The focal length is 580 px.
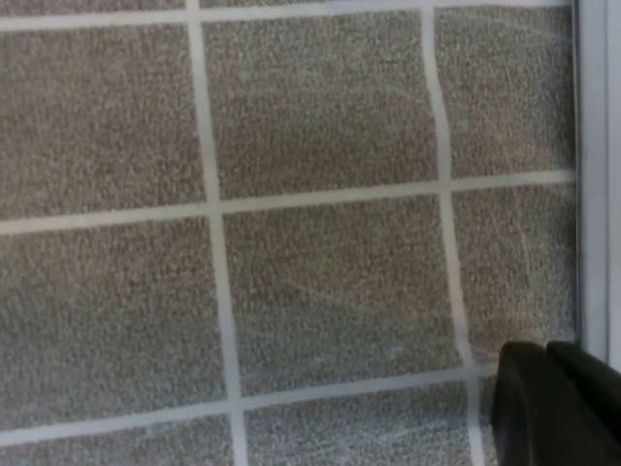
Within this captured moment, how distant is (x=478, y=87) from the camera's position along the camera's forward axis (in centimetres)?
13.1

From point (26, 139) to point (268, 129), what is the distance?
0.161 ft

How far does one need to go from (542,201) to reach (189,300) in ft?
0.265

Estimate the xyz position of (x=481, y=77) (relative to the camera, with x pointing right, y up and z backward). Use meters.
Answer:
(0.038, 0.036, -0.131)

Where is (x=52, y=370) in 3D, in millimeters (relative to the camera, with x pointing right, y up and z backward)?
(-53, -28, -120)

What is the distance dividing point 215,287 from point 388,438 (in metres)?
0.048

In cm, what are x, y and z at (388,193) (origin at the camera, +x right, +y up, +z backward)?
(1.7, 0.9, -12.9)

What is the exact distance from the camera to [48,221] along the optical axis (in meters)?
0.119

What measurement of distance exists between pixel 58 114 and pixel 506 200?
0.319 feet

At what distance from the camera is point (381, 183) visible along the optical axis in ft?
0.421

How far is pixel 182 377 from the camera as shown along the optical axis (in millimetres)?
123

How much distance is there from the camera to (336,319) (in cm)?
12.7

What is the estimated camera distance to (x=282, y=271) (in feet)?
0.412

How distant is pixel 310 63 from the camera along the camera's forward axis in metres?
0.127

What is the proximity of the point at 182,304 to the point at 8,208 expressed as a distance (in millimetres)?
40

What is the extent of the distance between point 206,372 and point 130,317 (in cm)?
2.0

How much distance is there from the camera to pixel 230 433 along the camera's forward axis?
124mm

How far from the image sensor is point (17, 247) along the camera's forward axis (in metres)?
0.119
